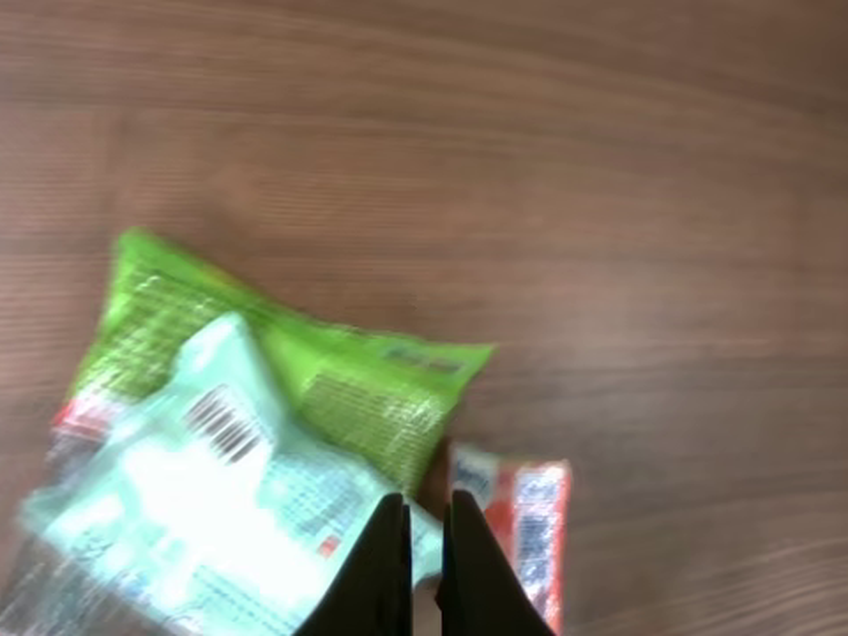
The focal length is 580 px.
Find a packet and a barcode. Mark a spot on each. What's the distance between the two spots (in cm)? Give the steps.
Packet: at (522, 488), depth ≈ 21.0 cm
Barcode: at (219, 417), depth ≈ 19.3 cm
Difference in the image plane ≈ 10.8 cm
Depth difference = 21.0 - 19.3 = 1.7 cm
Straight-line distance = √(difference in the image plane² + depth difference²) = √(10.8² + 1.7²) = 10.9 cm
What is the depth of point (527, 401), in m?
0.272
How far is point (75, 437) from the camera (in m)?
0.196
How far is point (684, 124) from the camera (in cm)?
31.4
